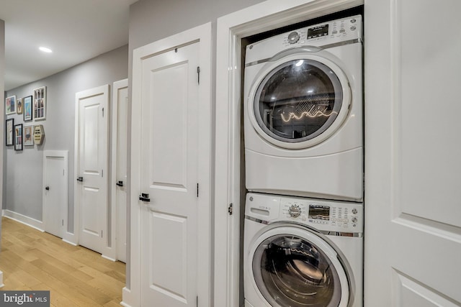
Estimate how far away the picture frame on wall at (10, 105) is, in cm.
500.0
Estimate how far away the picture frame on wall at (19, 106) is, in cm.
473.0
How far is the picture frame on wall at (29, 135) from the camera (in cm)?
450.0
